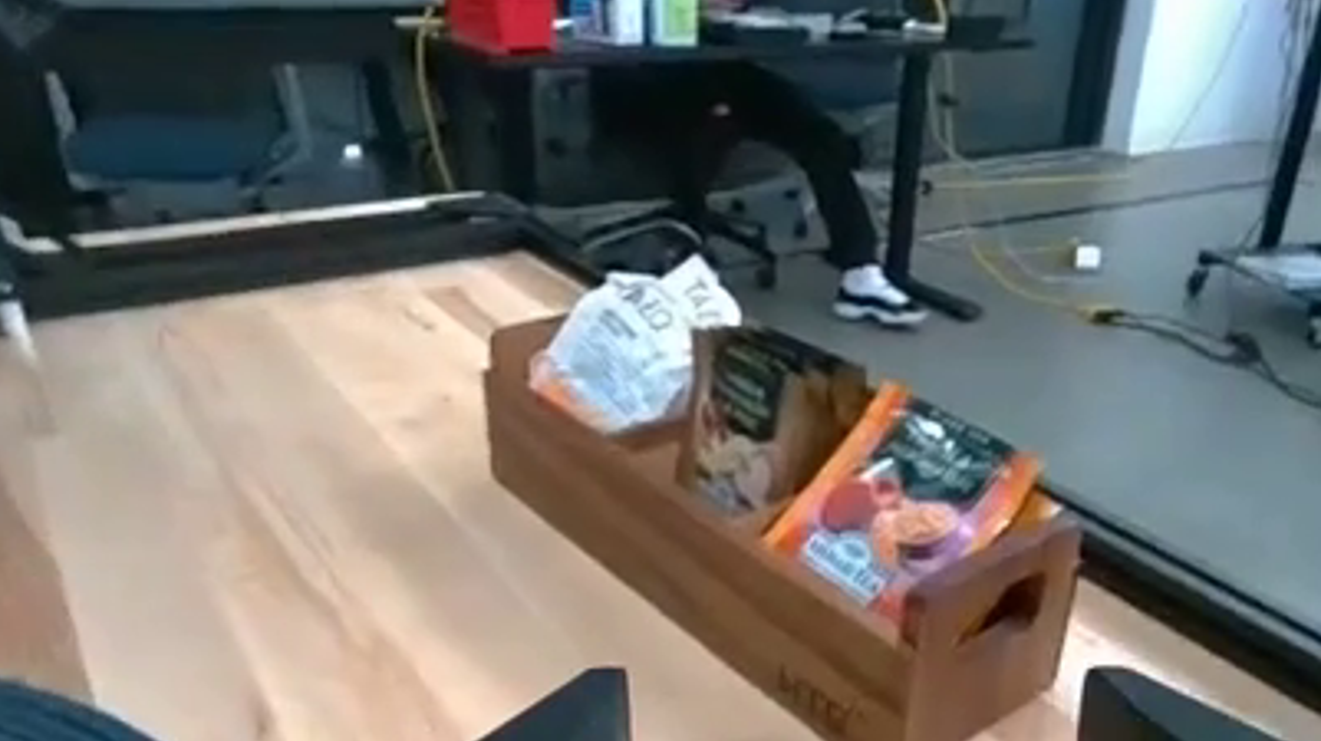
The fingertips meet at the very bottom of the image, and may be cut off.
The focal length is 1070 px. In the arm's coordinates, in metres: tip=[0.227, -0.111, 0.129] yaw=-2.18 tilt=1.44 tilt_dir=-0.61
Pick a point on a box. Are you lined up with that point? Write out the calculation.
Box: pixel (788, 604)
Going straight down, the gripper lands: below the picture
Error right in the picture: about -0.004 m
Error up in the picture: about 0.181 m
Picture right, in the arm's axes = (cos(yaw), sin(yaw)) = (cos(-2.18), sin(-2.18)) = (-0.572, -0.820)
Picture up, in the arm's axes = (-sin(yaw), cos(yaw)) = (0.820, -0.572)
Move = error right * picture right + error up * picture up = -0.004 * (-0.572, -0.820) + 0.181 * (0.820, -0.572) = (0.151, -0.100) m
New position = tip + move = (0.227, -0.111) + (0.151, -0.100) = (0.378, -0.211) m
Distance to move = sqrt(0.151^2 + (-0.100)^2) = 0.181 m
Lined up (within 0.02 m)? 0.181 >= 0.02, so no
